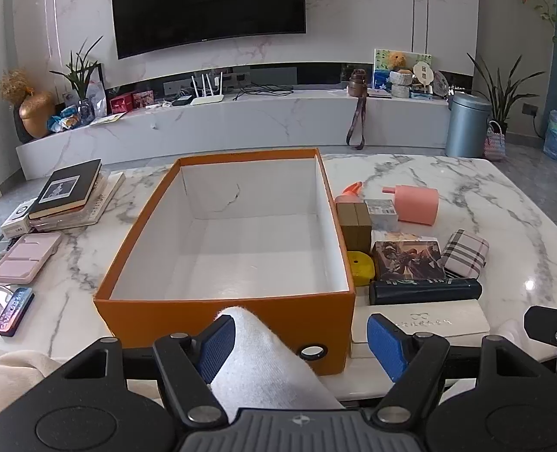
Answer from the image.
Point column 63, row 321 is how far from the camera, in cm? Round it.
~36cm
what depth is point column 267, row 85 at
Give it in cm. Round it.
~194cm
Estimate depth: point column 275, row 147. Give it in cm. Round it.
~189cm
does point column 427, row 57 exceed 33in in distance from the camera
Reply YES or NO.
YES
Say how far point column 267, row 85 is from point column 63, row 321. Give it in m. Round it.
~1.91m
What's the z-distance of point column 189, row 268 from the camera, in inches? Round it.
~16in
